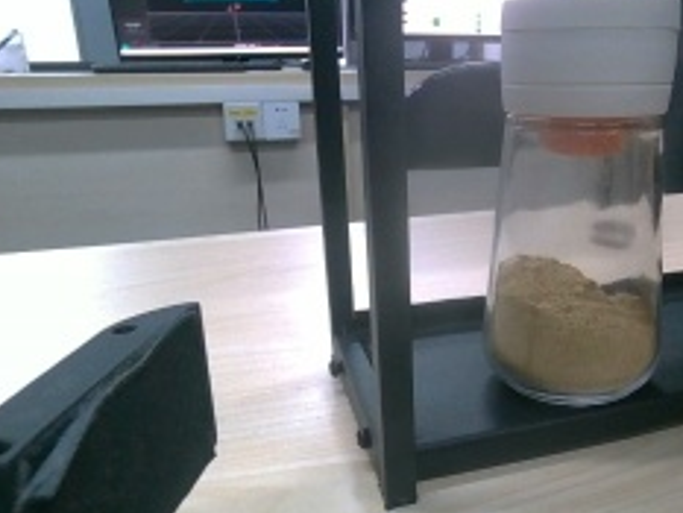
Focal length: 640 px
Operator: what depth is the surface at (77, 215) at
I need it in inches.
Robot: Roughly 59.5 inches.
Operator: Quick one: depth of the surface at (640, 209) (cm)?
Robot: Its depth is about 19.8 centimeters.
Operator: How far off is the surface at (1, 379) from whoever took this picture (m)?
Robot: It's 0.298 meters away.
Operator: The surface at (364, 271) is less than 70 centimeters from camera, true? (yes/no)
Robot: Yes
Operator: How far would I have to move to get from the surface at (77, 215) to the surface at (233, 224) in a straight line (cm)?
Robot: Estimated: 32.7 centimeters.
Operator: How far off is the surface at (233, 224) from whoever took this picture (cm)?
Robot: Estimated at 159.1 centimeters.
